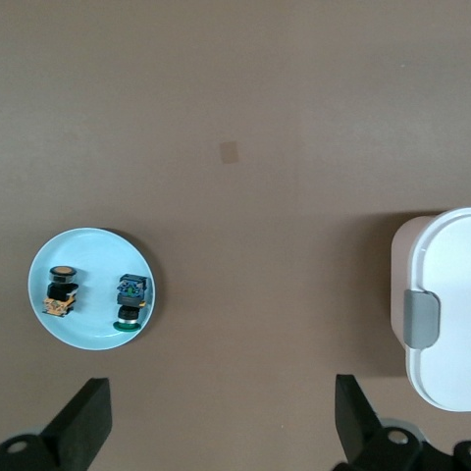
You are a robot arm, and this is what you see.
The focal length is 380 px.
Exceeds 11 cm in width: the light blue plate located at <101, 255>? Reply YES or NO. YES
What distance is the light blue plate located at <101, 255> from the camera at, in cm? Approx. 55.7 cm
